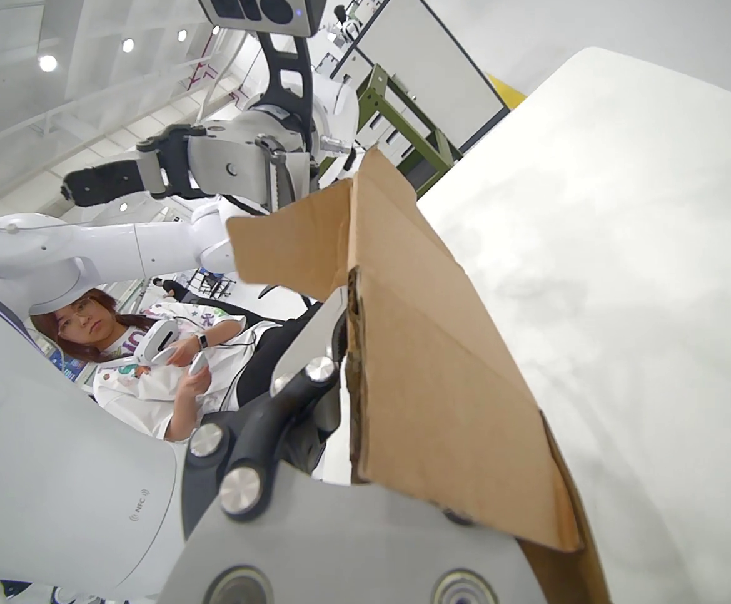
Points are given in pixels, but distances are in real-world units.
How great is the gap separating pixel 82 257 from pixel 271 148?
1.405ft

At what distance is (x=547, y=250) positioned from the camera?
297mm

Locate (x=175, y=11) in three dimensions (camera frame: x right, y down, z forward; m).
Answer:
(-3.106, -4.696, 4.170)

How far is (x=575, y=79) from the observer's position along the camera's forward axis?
0.349m

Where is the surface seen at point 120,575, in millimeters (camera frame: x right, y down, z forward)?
(-317, 357, 364)

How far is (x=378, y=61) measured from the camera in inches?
46.28

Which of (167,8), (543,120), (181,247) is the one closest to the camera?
(543,120)

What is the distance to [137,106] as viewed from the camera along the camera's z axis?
4789 millimetres

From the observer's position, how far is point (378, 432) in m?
0.063

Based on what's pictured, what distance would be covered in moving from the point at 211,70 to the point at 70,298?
280.72 inches

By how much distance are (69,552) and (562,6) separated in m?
2.587

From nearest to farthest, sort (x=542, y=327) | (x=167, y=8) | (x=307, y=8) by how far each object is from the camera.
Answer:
1. (x=307, y=8)
2. (x=542, y=327)
3. (x=167, y=8)

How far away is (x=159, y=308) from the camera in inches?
38.84

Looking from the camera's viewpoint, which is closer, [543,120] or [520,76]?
[543,120]

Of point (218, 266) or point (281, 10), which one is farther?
point (218, 266)

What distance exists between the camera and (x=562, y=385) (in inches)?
9.38

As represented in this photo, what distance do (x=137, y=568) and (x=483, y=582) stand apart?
1.789ft

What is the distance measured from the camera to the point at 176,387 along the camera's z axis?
2.976 feet

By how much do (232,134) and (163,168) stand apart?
48 mm

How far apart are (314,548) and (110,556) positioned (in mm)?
513

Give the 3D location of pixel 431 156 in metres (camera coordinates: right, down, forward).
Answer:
(0.168, -0.375, 0.731)

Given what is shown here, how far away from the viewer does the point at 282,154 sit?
6.96 inches

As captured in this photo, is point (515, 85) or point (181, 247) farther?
point (515, 85)
